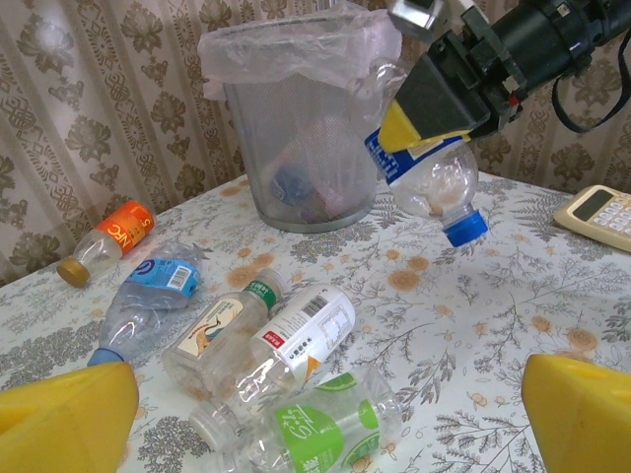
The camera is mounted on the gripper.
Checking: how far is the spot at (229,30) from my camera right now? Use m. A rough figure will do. 0.57
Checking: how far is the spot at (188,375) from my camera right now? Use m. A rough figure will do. 0.36
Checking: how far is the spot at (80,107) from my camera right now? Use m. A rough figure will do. 0.58
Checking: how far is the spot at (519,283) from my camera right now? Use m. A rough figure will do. 0.48
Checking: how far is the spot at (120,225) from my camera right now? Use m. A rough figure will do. 0.58
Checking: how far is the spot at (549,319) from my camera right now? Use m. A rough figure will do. 0.43
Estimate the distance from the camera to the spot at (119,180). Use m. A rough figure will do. 0.66
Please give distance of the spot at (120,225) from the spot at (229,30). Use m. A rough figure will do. 0.34
